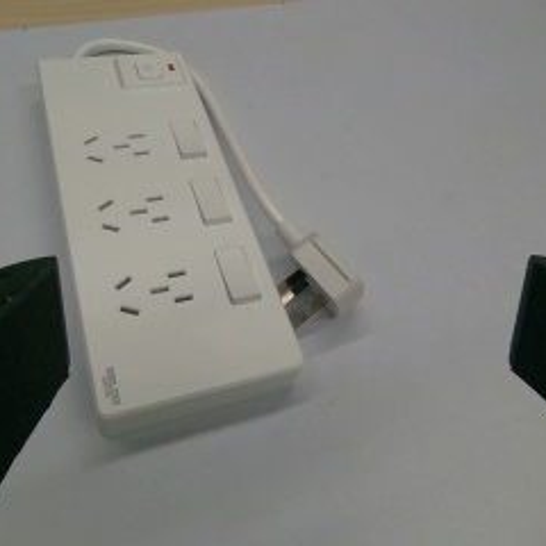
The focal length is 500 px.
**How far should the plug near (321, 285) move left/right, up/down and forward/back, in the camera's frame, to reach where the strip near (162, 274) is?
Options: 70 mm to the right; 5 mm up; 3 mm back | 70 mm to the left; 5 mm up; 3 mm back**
70 mm to the left; 5 mm up; 3 mm back

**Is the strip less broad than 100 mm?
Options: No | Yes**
Yes

